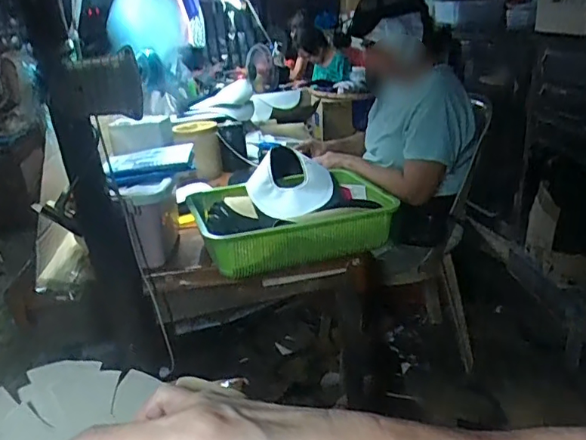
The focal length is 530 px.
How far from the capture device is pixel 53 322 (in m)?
1.048

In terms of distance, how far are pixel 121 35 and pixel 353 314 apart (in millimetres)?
818

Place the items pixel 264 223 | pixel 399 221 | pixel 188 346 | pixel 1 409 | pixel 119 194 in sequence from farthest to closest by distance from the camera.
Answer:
pixel 188 346
pixel 399 221
pixel 264 223
pixel 119 194
pixel 1 409

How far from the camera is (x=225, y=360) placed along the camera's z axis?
176.7 centimetres

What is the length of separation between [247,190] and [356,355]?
0.713 meters

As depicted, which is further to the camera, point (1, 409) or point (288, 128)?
point (288, 128)

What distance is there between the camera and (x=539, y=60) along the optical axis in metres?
1.250

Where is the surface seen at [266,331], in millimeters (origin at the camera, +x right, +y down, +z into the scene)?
(-93, 397, 1877)

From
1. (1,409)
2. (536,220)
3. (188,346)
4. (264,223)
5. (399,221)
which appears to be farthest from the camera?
(188,346)

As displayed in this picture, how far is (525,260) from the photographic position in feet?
5.586

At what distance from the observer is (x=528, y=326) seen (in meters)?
1.694

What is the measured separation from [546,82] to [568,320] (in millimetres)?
717

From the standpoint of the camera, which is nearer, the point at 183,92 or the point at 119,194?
the point at 119,194

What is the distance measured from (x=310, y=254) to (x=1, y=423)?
0.655 metres

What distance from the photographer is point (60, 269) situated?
42.34 inches

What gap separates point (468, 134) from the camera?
49.67 inches

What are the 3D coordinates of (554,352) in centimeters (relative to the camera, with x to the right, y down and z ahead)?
(78.9, 40.0, 158.6)

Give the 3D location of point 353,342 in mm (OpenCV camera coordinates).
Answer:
(190, 389, 1669)

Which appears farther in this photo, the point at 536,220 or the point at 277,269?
the point at 536,220

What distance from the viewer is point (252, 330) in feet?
6.138

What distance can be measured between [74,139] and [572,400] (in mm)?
1375

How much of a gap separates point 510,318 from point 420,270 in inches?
19.51

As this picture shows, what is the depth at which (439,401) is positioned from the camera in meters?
1.519
